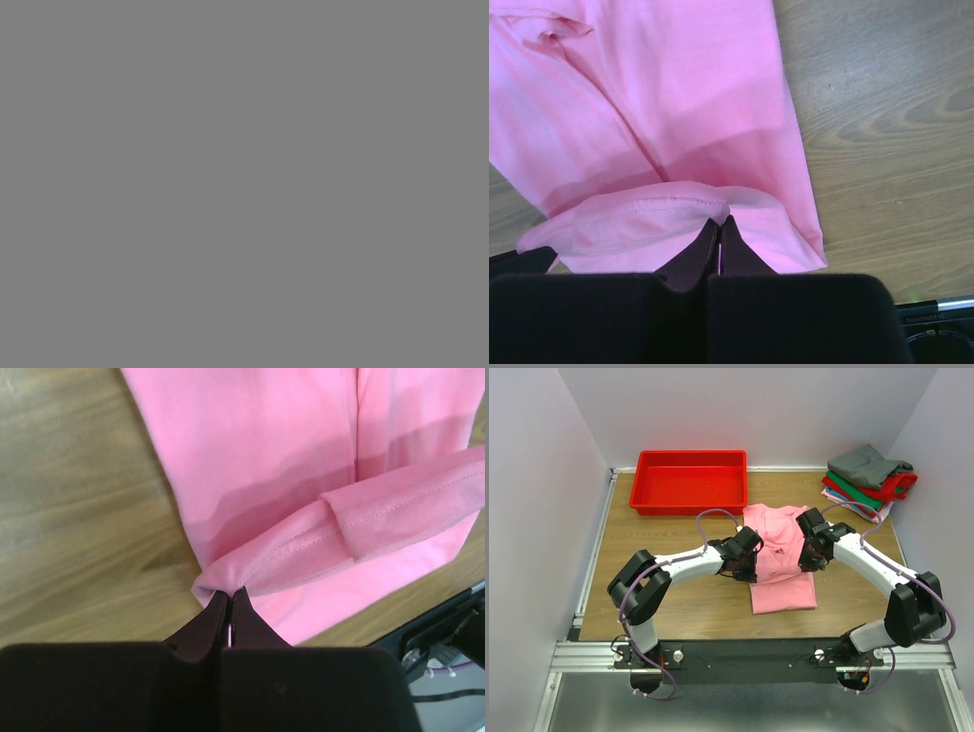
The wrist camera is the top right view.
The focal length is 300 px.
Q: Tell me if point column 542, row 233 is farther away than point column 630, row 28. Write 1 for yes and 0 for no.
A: 1
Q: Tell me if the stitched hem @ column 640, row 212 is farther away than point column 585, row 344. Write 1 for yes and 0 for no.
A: 1
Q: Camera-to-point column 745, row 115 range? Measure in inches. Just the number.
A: 7.5
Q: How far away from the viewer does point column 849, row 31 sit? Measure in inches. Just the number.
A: 6.4
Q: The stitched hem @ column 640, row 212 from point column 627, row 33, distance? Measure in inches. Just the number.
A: 4.2
